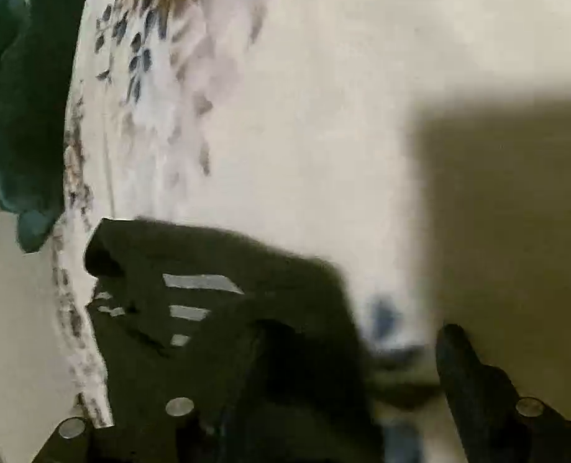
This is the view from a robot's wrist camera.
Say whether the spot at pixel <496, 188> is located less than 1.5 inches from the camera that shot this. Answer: No.
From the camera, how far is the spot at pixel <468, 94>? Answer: Roughly 3.4 inches.
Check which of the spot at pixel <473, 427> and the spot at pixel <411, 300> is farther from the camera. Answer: The spot at pixel <411, 300>.
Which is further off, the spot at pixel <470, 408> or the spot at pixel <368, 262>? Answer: The spot at pixel <368, 262>.
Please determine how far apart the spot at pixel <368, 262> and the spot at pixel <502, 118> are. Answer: Roughly 2.4 inches.
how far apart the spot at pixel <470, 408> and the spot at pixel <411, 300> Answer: Roughly 1.6 inches.
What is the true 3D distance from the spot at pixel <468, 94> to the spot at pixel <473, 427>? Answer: Roughly 3.3 inches.
